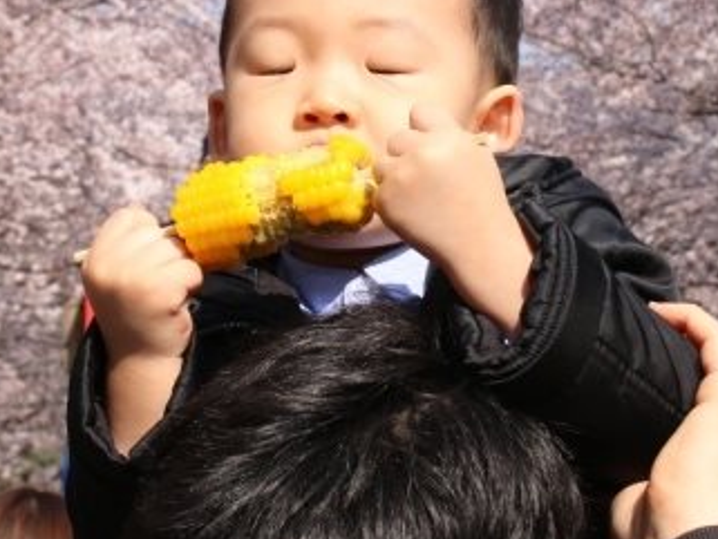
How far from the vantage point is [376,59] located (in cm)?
220

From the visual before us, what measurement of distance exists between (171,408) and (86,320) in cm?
26

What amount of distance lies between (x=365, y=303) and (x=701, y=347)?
293 millimetres

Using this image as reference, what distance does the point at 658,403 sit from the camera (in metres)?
1.86

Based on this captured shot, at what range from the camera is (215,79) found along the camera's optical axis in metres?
22.7

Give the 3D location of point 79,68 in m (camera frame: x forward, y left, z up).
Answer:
(20.87, 2.51, 1.81)

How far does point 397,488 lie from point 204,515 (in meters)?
0.14

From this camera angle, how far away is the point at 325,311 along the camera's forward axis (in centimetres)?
216

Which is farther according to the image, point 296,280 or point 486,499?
point 296,280

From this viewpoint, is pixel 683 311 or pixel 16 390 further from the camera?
pixel 16 390

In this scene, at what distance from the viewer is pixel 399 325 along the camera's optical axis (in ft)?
6.09

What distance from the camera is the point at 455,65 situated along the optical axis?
226 centimetres

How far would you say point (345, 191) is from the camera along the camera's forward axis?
1.95m

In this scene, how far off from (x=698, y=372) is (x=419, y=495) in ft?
1.26

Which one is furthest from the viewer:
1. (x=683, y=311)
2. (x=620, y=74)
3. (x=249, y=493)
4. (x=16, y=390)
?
(x=16, y=390)

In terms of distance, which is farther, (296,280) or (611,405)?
(296,280)

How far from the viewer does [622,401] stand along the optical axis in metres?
1.83

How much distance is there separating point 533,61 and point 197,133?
12.8 ft

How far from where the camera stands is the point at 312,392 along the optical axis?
1.72 m

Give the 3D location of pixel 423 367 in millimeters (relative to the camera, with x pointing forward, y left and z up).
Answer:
(1778, -50, -75)

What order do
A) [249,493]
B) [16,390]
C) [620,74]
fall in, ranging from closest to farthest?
[249,493] → [620,74] → [16,390]

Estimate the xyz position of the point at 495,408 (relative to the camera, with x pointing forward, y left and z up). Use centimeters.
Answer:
(178, -10, -11)

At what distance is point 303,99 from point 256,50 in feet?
0.29
